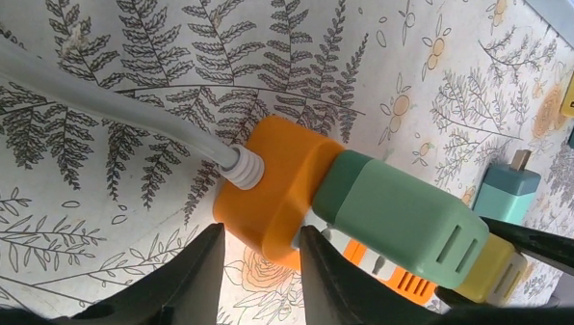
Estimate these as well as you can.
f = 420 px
Q1. depth from camera for the spot at pixel (489, 140)
A1. about 11.9 inches

Q2. What's the depth of the spot at pixel (201, 260) in this frame?
A2. about 4.1 inches

Q3. In this image, is the spot at pixel (563, 9) over 5 inches away from the camera?
A3. yes

Q4. In terms of depth, which comes first from the camera: the spot at pixel (149, 130) or the spot at pixel (247, 221)?
A4. the spot at pixel (149, 130)

